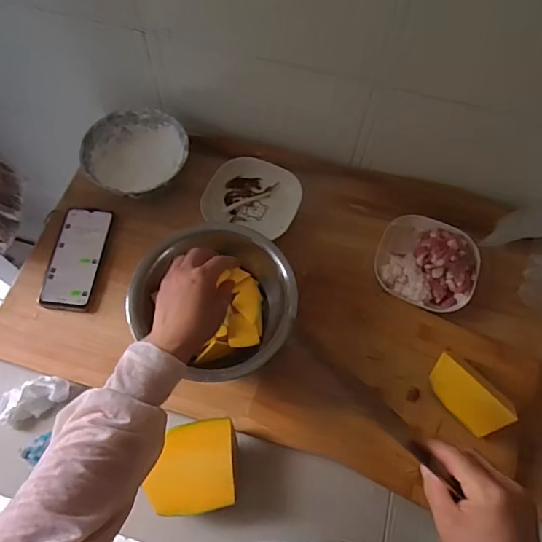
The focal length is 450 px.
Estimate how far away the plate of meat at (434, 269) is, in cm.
65.3
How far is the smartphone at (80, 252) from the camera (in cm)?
66.1
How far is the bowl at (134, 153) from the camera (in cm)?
71.2
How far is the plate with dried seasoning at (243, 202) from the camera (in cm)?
70.4
